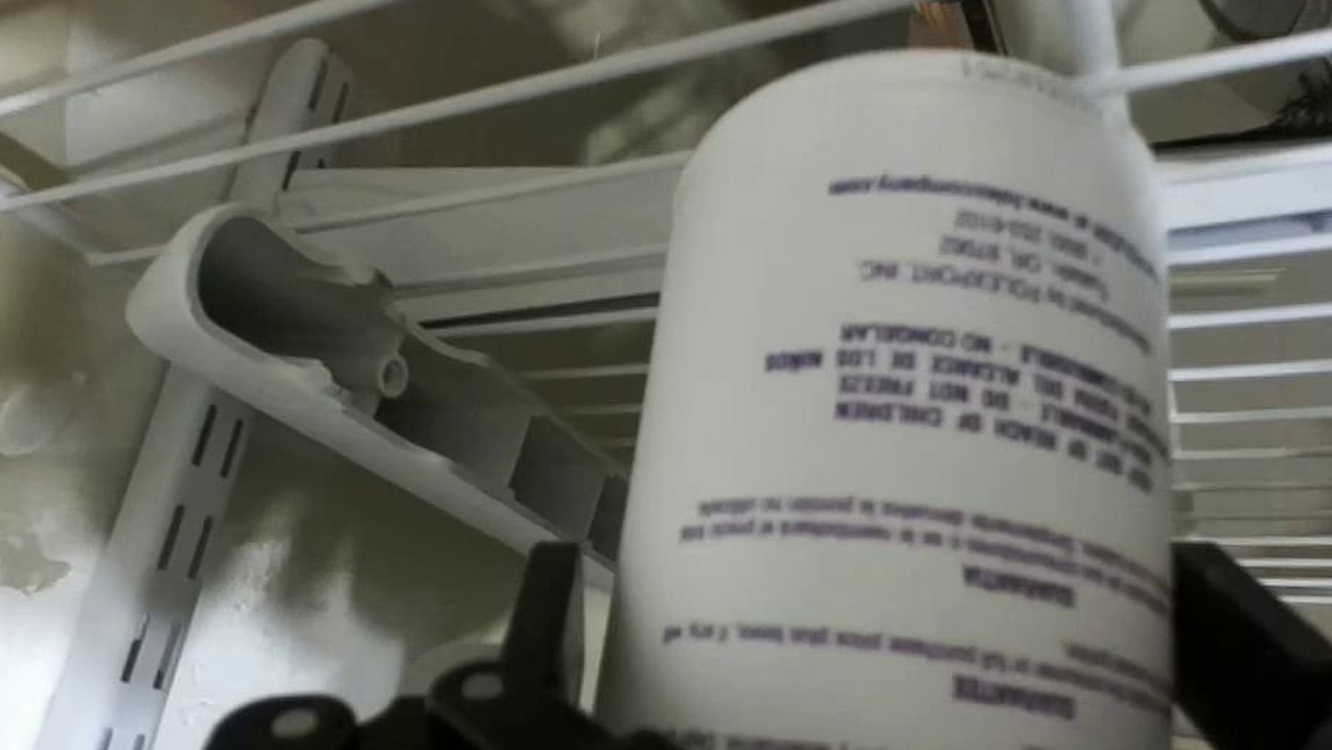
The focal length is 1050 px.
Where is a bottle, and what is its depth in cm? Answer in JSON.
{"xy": [909, 396], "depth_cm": 12.6}
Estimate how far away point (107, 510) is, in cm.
30.0
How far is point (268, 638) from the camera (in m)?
0.343
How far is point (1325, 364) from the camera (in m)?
0.214
